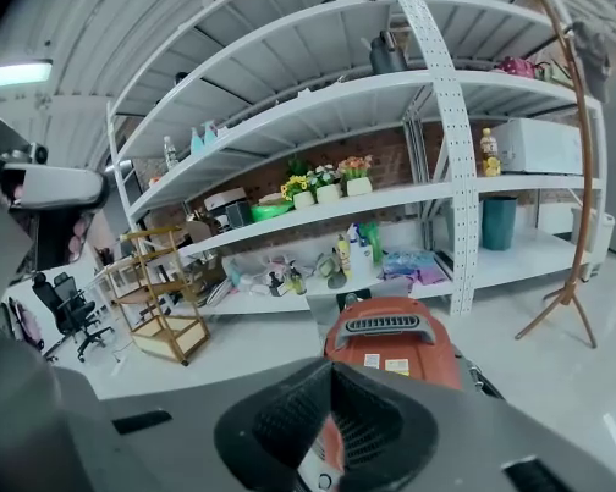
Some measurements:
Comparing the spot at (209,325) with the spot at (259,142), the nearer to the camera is the spot at (259,142).
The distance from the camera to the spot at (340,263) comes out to 1.13m.
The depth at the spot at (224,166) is 1.18m.
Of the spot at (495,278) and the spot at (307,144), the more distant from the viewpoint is the spot at (307,144).
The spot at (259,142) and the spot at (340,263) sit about 0.84m from each other.
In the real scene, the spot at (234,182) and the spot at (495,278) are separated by 1.88m, point to point.
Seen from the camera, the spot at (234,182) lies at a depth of 1.54m.
